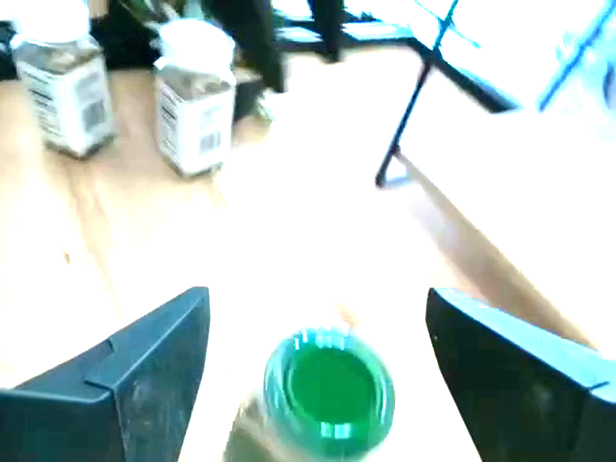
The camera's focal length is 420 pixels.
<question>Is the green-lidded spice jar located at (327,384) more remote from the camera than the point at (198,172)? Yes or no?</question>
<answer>No</answer>
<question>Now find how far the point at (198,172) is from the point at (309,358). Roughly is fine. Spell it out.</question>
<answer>Nine inches</answer>
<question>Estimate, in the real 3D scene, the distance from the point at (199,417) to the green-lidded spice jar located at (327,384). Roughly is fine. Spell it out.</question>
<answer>Five inches</answer>
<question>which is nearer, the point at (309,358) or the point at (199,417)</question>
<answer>The point at (309,358)</answer>
